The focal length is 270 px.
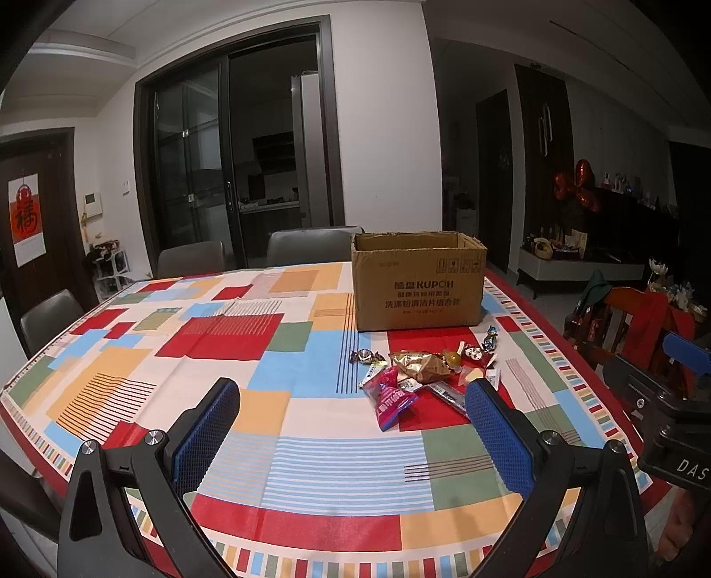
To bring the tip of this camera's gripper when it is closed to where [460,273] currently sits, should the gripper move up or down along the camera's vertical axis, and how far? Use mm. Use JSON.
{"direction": "up", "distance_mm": 84}

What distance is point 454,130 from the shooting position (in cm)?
326.6

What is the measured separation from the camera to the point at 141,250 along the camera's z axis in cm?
168.2

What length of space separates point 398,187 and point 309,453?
1520mm

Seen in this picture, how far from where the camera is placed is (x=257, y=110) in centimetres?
296.6

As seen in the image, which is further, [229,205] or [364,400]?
[229,205]

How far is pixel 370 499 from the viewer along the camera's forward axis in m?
0.213

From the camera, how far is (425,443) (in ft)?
0.888

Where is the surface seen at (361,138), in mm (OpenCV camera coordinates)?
(56, -941, 1375)

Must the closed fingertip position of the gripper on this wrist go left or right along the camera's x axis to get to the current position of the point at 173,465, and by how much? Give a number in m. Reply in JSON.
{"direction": "left", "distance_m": 0.051}

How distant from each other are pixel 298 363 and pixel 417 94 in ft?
5.291

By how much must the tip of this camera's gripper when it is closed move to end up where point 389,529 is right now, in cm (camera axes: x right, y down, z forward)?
(3.3, 17.0, 5.1)

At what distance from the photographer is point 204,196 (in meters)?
1.631

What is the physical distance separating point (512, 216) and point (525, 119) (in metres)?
1.076

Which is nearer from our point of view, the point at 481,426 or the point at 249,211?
the point at 481,426

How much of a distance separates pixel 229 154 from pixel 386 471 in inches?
74.76

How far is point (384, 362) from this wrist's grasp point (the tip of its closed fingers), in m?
0.281

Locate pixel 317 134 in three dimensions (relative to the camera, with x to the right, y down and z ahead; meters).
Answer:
(-0.219, -1.057, 1.480)

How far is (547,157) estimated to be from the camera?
1852mm

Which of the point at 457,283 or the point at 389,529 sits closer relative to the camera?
the point at 389,529

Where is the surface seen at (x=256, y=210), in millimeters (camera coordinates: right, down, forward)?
(-1302, -1250, 3399)

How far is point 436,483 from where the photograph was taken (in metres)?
0.221

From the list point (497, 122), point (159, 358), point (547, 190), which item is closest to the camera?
point (159, 358)

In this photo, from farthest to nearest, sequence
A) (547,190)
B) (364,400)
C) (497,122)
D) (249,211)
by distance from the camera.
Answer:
(249,211)
(497,122)
(547,190)
(364,400)

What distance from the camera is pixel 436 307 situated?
46.9 cm

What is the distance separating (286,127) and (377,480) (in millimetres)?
3934

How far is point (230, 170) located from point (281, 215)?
1.962 meters
